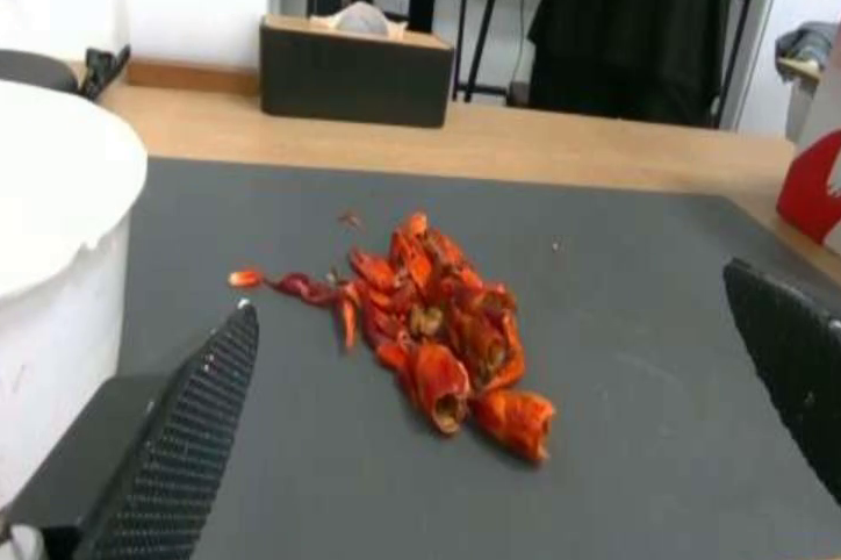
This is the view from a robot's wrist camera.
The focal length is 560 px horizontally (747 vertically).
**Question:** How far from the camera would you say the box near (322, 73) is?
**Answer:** Approx. 66.0 centimeters

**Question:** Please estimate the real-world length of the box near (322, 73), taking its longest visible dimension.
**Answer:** Approx. 22.6 centimeters

